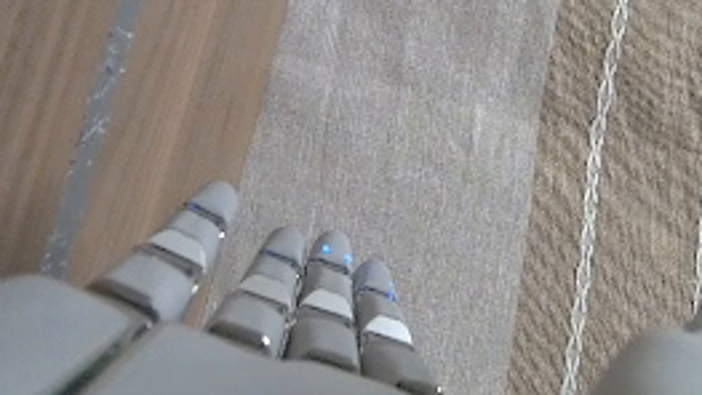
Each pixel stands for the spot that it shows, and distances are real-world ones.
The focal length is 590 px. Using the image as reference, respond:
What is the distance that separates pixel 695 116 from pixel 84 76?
0.480 meters

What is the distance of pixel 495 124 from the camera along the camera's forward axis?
1.644 feet

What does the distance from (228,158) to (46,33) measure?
251 millimetres

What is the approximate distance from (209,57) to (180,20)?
53 mm

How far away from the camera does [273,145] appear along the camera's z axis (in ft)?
1.655

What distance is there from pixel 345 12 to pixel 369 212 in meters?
0.160

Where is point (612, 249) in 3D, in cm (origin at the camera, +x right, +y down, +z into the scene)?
(22.7, 4.2, 48.8)

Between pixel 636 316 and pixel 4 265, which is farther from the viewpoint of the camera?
pixel 636 316

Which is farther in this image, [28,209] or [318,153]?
[318,153]

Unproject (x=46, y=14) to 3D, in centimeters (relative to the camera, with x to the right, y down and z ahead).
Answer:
(-9.1, -5.1, 19.5)

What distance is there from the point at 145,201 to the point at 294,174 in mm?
200

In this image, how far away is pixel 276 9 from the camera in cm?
48.0

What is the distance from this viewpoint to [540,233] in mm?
490

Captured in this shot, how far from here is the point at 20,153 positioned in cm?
19.8

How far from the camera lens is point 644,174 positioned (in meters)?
0.494

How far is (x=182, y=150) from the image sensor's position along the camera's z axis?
348mm

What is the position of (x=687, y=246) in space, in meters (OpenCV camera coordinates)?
(0.295, 0.040, 0.487)

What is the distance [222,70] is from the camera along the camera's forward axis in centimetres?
38.5

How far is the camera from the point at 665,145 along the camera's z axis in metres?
0.495

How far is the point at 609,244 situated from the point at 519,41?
0.592 ft
